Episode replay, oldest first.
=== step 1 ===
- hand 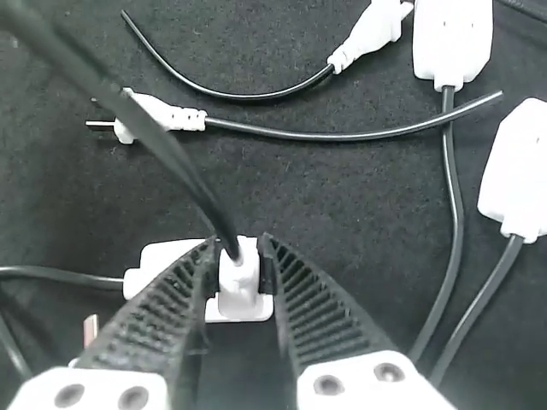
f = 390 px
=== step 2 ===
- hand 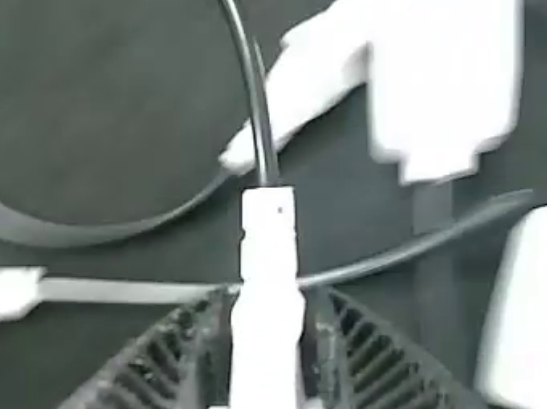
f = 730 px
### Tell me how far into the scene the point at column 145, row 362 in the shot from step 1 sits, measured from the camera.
8 centimeters

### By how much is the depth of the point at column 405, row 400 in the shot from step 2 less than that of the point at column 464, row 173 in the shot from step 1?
7 centimeters

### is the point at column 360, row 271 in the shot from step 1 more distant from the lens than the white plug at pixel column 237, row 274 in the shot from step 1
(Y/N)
Y

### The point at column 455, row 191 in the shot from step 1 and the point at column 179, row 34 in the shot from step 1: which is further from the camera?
the point at column 179, row 34 in the shot from step 1

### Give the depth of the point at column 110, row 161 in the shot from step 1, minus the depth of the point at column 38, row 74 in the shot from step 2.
-4 centimeters

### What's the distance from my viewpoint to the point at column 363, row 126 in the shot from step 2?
20 centimeters

